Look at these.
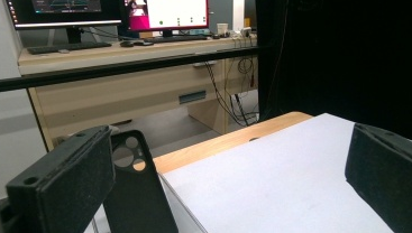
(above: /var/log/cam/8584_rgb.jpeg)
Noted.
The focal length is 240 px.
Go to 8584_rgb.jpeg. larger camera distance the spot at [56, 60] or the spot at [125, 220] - the spot at [56, 60]
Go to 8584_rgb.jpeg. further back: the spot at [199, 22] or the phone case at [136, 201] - the spot at [199, 22]
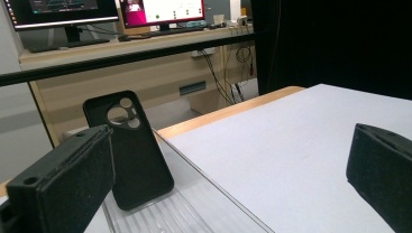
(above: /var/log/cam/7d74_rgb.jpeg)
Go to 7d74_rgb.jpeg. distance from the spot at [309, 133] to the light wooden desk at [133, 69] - 122 centimetres
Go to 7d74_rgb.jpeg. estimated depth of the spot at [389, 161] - 7 centimetres
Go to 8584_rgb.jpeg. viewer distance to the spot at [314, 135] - 59 centimetres
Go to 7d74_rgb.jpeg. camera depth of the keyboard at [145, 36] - 156 centimetres
